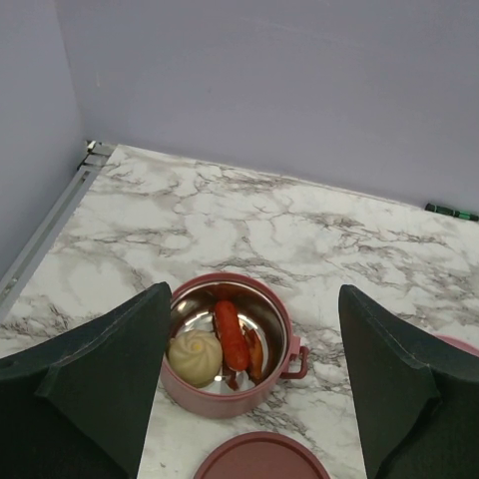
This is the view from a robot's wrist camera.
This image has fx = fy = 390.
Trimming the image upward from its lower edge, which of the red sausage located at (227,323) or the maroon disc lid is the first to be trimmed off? the maroon disc lid
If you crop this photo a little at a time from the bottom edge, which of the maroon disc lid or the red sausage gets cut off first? the maroon disc lid
